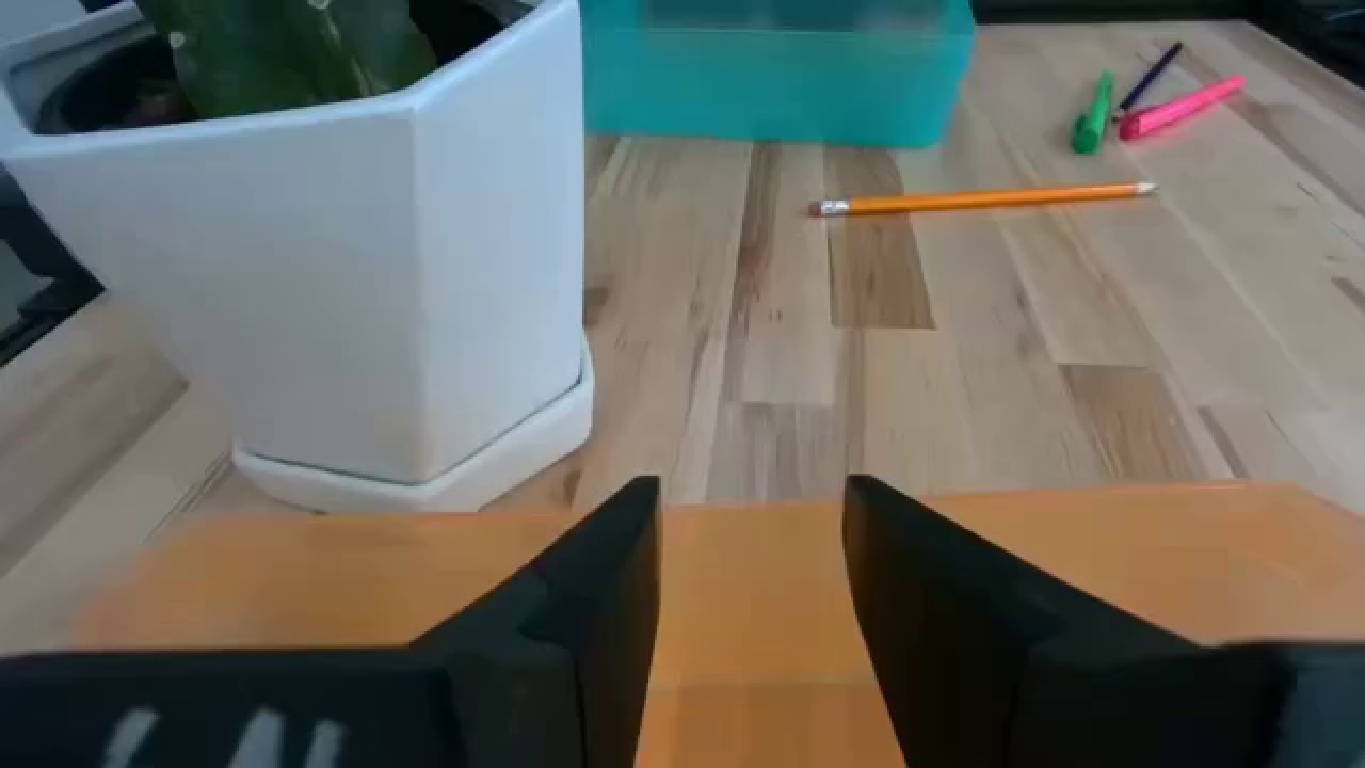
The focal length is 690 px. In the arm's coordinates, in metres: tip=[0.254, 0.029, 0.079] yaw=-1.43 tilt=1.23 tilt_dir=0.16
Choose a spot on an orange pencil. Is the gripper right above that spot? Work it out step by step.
Orange pencil: at (988, 199)
Spot straight below the gripper: (752, 751)
Offset right in the image ≈ 0.142 m
Offset up in the image ≈ 0.276 m
Image right, in the arm's axes = (cos(yaw), sin(yaw)) = (cos(-1.43), sin(-1.43)) = (0.140, -0.990)
Image up, in the arm's axes = (-sin(yaw), cos(yaw)) = (0.990, 0.140)
Move = offset right × image right + offset up × image up = 0.142 × (0.140, -0.990) + 0.276 × (0.990, 0.140) = (0.293, -0.102) m
New position = tip + move = (0.254, 0.029) + (0.293, -0.102) = (0.547, -0.073) m
Distance to move = √(0.293² + (-0.102)²) = 0.310 m
Lined up (within 0.02 m)? 0.310 ≥ 0.02, so no
